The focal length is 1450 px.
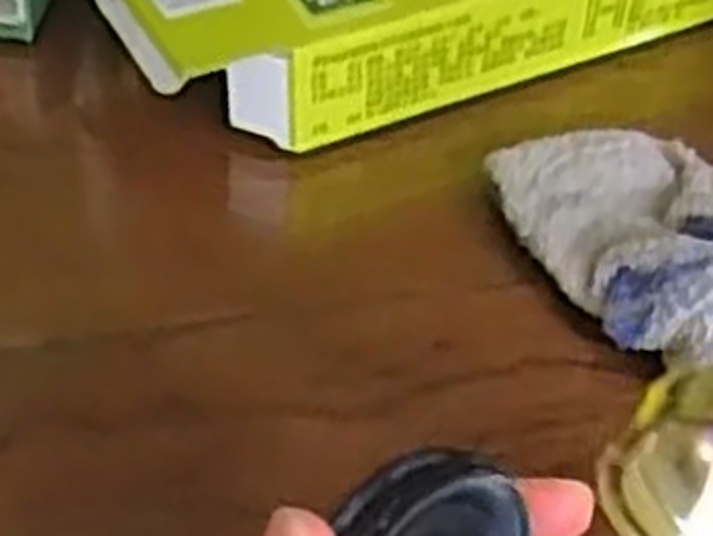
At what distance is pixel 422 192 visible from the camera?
0.482 meters

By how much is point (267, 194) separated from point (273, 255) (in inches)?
1.03

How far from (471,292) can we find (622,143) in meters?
0.070

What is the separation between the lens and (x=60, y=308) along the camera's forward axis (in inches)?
16.81

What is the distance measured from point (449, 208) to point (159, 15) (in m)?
0.111

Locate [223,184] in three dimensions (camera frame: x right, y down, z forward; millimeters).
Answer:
(-45, -28, 485)

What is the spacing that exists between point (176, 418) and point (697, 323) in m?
0.144

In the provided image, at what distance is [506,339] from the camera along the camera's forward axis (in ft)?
1.369

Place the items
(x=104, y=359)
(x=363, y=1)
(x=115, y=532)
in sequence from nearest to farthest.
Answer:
(x=115, y=532) → (x=104, y=359) → (x=363, y=1)

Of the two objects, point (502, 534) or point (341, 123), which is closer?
point (502, 534)

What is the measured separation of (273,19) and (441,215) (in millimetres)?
82

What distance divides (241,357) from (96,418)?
4.7 centimetres

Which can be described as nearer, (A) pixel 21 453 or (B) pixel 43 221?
(A) pixel 21 453

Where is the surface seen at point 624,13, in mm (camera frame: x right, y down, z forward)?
(94, -90, 511)

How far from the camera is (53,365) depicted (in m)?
0.407

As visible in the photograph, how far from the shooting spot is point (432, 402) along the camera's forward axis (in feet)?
1.312

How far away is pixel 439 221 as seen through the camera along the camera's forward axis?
0.468 meters

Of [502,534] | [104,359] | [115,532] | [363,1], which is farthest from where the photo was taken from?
[363,1]

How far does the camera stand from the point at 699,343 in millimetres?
388

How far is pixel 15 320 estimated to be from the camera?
1.378 ft

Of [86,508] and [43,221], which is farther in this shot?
[43,221]

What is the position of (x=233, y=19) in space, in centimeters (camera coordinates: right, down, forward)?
(-3.8, -7.7, 45.1)

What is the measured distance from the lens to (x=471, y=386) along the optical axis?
1.319 ft
